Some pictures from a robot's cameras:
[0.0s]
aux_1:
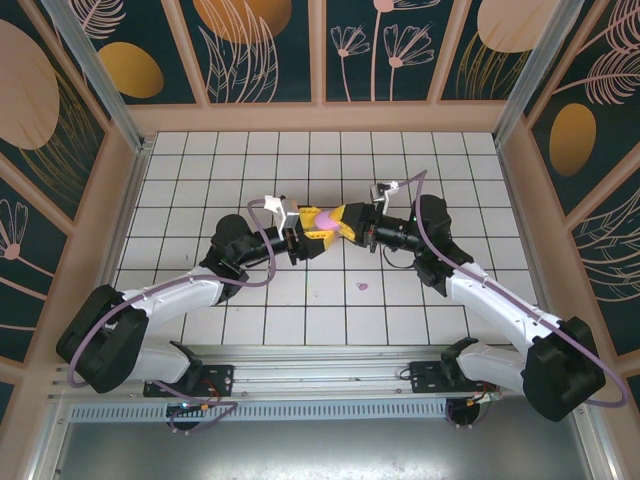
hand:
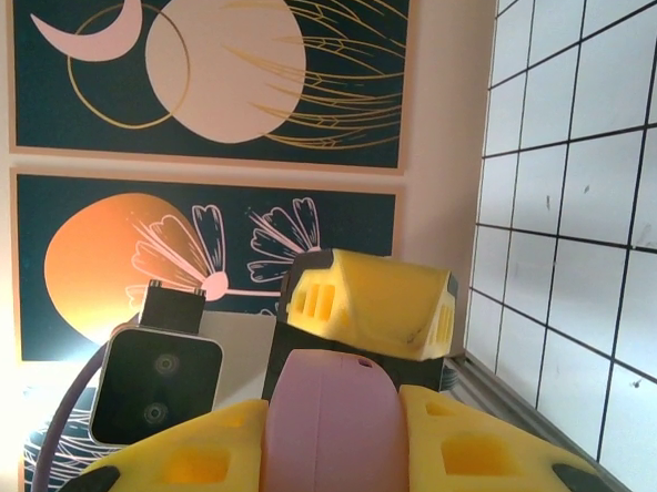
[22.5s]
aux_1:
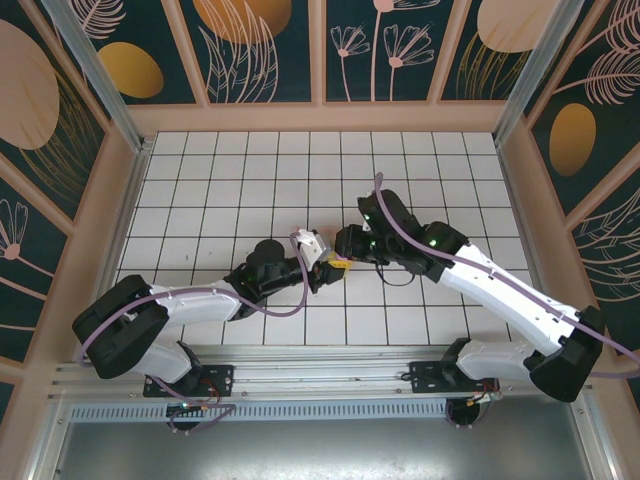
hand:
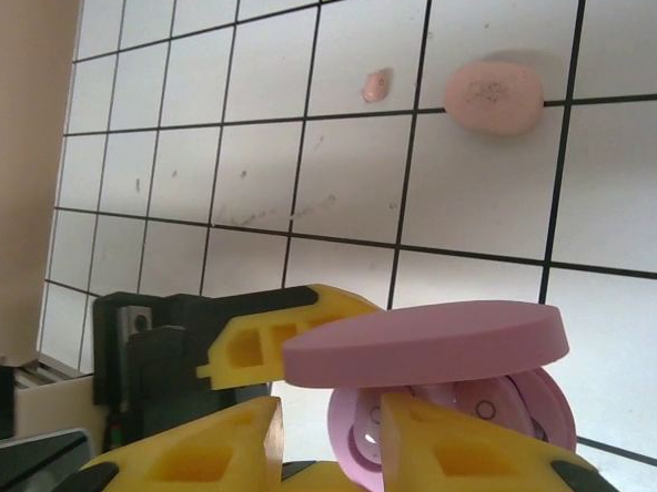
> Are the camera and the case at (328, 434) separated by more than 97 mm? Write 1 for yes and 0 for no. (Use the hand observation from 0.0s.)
0
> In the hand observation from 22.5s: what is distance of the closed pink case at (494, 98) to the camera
269 mm
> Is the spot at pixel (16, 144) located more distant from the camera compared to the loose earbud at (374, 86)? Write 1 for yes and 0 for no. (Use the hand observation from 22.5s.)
1
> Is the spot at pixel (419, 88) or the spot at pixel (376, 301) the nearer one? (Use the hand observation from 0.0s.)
The spot at pixel (376, 301)
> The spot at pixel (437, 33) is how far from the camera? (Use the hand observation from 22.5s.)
320 mm
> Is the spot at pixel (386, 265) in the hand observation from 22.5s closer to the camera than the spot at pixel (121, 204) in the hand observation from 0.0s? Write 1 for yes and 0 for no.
1
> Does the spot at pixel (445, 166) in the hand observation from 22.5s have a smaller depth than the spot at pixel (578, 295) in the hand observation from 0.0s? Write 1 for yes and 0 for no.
1
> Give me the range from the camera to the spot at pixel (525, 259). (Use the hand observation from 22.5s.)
277 mm
